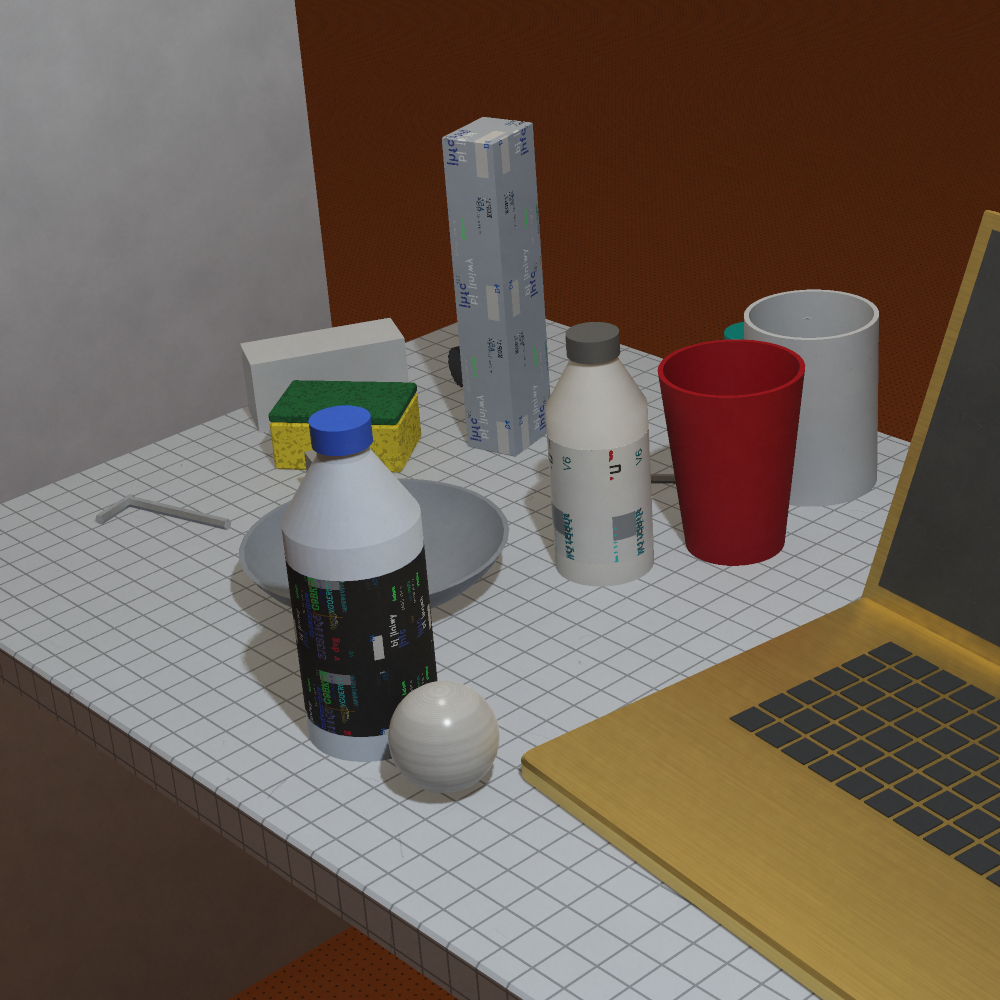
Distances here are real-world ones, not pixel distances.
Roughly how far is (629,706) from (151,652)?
0.926ft

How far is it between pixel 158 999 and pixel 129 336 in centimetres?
63.4

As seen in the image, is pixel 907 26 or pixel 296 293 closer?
pixel 296 293

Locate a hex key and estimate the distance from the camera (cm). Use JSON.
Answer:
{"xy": [162, 510], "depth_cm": 131.8}

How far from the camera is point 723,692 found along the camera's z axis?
1.067 m

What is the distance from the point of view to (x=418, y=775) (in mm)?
1002

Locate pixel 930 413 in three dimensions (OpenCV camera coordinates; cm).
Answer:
(23.0, -4.6, 111.7)

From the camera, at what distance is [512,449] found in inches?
53.50

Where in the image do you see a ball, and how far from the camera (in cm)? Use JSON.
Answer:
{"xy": [443, 737], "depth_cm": 99.3}

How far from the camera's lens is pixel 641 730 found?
1.041m

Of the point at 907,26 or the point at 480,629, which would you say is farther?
the point at 907,26

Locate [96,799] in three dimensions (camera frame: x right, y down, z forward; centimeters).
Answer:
(-34.7, 25.7, 179.5)

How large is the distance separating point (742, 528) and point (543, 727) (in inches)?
7.77

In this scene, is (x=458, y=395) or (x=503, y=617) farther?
(x=458, y=395)

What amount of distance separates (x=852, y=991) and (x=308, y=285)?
3.451ft

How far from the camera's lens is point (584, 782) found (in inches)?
39.52

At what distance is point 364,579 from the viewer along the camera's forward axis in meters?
1.008

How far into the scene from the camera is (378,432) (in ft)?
4.394

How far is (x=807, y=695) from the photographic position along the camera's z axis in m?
1.057
